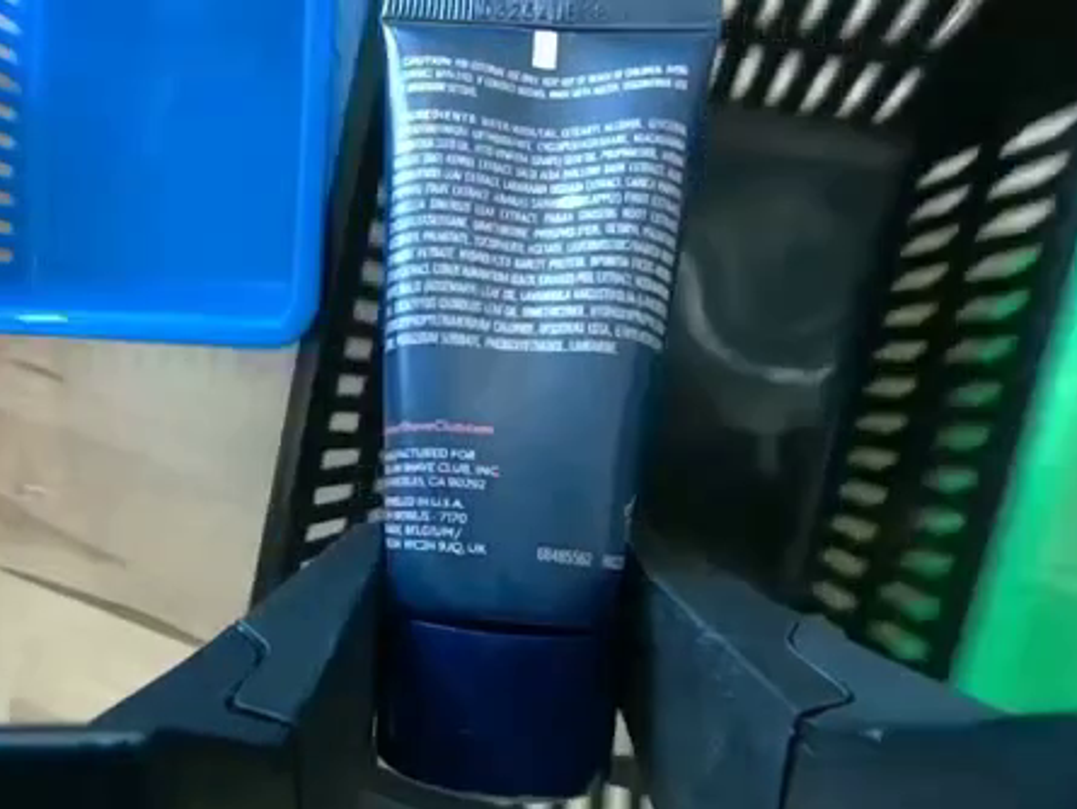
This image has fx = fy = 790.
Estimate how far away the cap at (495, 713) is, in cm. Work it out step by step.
True size ≈ 1.9 cm
Edge pixels: (490, 796), (501, 632)
Size in pixels = sqrt((501 - 490)^2 + (796 - 632)^2) = 164 px
Depth = focal length * true size / size in pixels = 790 * 1.9 / 164 = 9.2 cm
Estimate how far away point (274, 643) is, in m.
0.071
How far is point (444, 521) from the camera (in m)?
0.089
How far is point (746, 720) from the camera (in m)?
0.066
